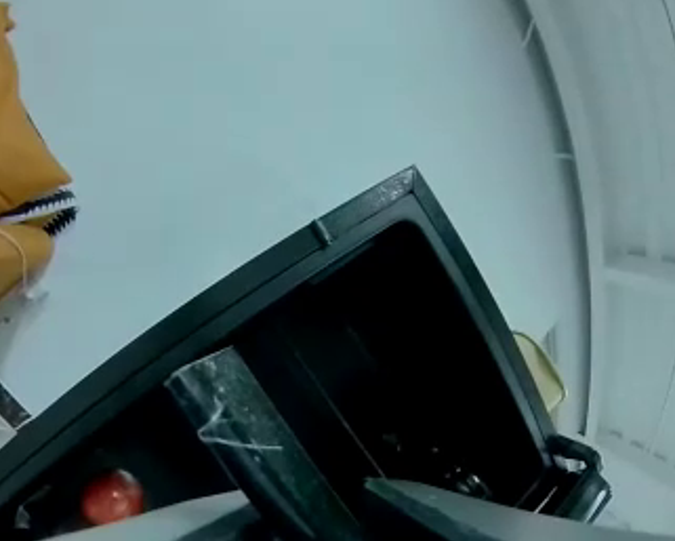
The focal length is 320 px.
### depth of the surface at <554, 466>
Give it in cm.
26.1cm

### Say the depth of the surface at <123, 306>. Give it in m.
0.747m

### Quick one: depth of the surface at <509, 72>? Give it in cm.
130.8cm

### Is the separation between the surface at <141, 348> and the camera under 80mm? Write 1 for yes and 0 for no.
0

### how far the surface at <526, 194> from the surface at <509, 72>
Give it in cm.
58.0cm

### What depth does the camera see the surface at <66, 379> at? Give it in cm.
67.7cm

